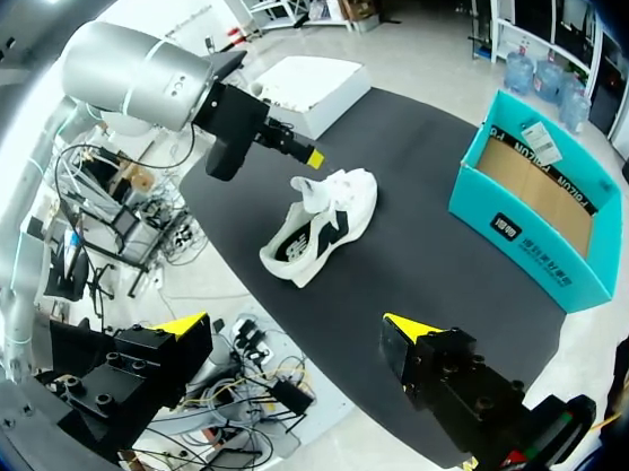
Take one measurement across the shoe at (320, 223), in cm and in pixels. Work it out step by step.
Actual span ≈ 24.1 cm
Edges: (294, 281), (343, 172)
Span in pixels = √((343 − 294)² + (281 − 172)²) = 120 px
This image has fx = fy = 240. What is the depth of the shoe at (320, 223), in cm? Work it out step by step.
Distance = focal length × actual span / span in pixels = 240 × 24.1 / 120 = 48.2 cm
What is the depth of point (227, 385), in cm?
101.5
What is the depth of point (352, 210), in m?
0.457
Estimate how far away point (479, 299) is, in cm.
34.2
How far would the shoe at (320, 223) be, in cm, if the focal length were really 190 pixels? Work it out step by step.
Distance = focal length × actual span / span in pixels = 190 × 24.1 / 120 = 38.2 cm
